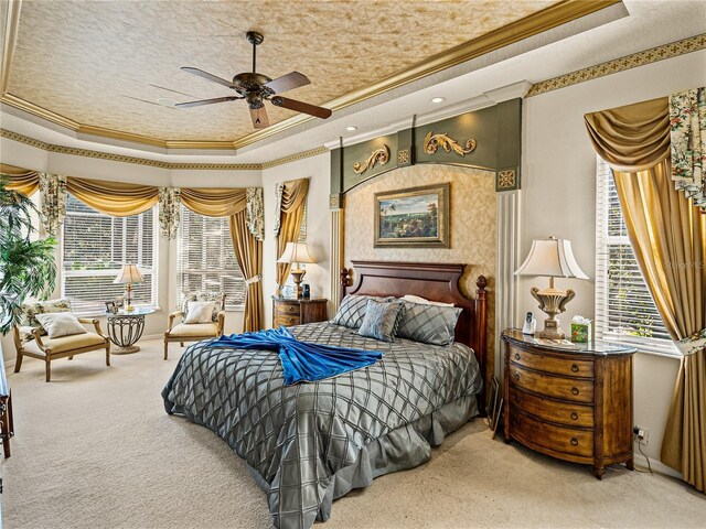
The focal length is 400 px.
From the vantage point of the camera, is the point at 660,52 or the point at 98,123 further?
the point at 98,123

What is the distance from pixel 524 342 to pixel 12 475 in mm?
3566

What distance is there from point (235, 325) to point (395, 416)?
455 cm

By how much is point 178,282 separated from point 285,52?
4.59 metres

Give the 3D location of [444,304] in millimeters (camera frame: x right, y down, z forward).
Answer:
(885, 391, 3873)

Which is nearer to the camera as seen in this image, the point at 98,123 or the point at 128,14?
the point at 128,14

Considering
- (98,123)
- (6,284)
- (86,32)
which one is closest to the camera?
(86,32)

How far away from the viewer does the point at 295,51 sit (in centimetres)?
326

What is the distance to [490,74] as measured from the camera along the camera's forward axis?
324 centimetres

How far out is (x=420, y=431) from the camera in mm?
2939

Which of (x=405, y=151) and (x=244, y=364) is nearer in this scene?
(x=244, y=364)

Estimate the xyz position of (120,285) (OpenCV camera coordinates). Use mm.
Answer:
(-3700, 343, 6348)

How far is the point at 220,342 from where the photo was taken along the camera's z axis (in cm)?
354

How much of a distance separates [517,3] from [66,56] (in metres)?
3.58

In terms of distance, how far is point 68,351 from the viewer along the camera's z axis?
4578 mm

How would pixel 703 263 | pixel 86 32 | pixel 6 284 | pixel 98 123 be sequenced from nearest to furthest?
pixel 703 263
pixel 86 32
pixel 6 284
pixel 98 123

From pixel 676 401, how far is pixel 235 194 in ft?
19.7

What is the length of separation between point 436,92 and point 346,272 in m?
2.36

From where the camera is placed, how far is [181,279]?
666cm

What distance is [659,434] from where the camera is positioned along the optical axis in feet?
8.96

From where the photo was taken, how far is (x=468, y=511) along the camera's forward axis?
2275mm

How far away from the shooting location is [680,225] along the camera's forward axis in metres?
2.62

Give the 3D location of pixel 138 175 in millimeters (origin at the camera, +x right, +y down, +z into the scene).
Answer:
(-3404, -1409, 6320)
